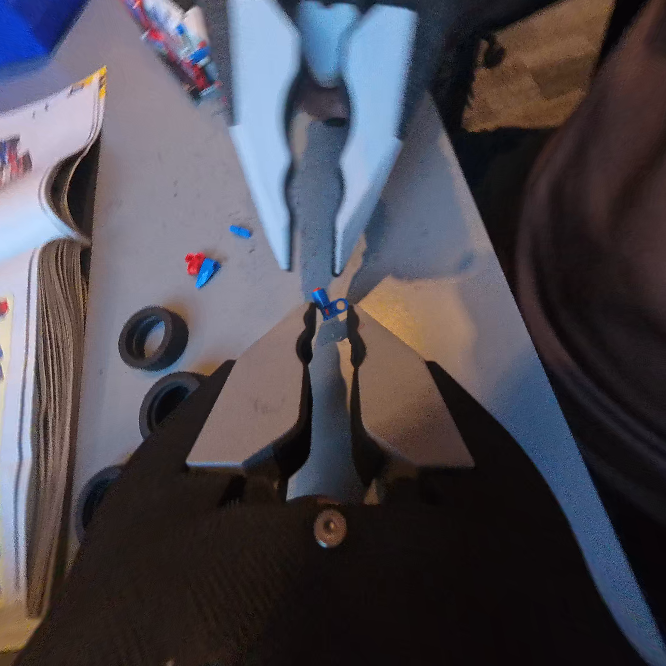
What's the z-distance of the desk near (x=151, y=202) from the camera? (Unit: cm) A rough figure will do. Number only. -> 24
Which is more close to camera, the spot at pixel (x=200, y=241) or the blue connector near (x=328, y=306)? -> blue connector near (x=328, y=306)
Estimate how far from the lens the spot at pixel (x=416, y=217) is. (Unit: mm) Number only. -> 173
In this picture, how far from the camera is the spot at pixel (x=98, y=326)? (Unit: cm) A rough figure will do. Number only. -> 21
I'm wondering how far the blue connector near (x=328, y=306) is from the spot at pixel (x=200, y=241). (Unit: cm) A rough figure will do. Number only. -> 13
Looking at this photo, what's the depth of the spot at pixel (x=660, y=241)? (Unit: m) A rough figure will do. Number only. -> 0.10
